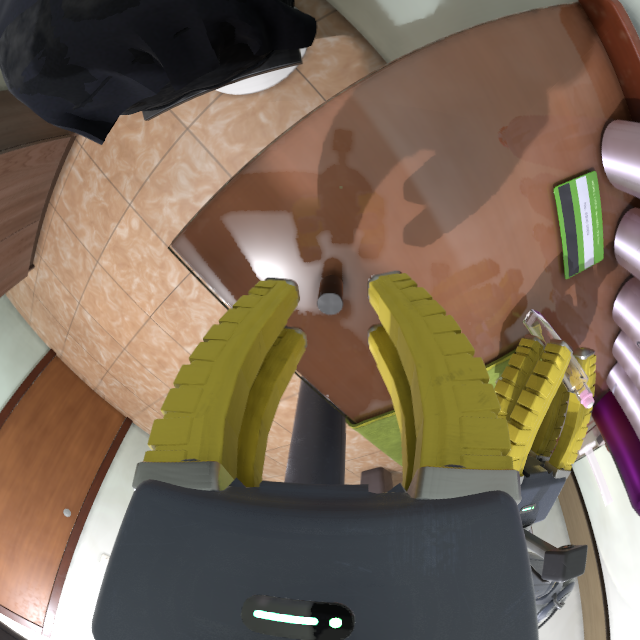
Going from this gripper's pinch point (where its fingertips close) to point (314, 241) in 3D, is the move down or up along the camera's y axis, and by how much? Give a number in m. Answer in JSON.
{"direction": "up", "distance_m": 0.053}

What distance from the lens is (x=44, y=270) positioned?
3.565 feet

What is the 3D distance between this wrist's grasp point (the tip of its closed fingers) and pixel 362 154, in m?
0.103

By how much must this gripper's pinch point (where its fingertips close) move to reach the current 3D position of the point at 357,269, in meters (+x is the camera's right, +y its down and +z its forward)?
(0.019, -0.035, 0.053)

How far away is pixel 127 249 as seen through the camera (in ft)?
3.293

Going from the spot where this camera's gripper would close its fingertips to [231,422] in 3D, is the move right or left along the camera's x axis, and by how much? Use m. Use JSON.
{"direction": "left", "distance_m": 0.034}

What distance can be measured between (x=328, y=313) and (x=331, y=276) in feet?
0.093

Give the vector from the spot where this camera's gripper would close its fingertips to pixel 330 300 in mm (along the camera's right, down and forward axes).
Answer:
(-1, -11, 35)

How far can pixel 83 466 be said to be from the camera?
134.3 cm

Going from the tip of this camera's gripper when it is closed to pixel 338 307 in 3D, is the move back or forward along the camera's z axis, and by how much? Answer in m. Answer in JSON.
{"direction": "forward", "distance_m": 0.038}

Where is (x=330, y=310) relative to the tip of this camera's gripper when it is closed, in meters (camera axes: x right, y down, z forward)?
(-0.001, -0.004, 0.040)

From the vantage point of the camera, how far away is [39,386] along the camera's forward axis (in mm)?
1306

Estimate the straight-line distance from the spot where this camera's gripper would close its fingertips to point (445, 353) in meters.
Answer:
0.073

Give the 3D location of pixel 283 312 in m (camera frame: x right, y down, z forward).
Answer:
(-0.016, -0.003, 0.125)

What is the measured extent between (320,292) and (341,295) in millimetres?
14

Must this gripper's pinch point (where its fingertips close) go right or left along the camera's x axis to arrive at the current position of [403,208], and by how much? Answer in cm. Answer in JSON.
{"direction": "right", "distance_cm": 4.8}

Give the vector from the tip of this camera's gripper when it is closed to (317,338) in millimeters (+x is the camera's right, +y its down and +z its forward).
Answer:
(-10, 18, 93)

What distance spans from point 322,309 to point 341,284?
0.025 m

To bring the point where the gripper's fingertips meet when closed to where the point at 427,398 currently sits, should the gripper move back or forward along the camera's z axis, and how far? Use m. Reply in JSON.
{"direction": "back", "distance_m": 0.075}

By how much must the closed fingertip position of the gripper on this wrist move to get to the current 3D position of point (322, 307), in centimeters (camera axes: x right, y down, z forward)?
(-0.6, -0.6, 3.9)
